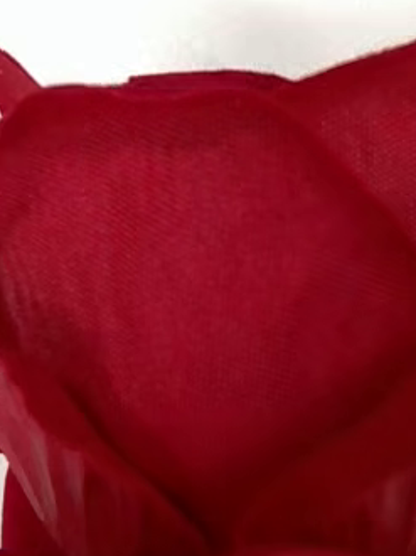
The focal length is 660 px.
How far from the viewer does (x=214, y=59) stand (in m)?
0.122

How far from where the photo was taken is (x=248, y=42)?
12.2 cm

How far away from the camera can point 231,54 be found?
122 millimetres

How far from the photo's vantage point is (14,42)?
4.92 inches

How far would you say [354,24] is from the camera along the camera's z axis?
0.121 metres

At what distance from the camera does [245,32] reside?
122 millimetres

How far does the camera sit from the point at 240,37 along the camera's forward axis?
4.81 inches
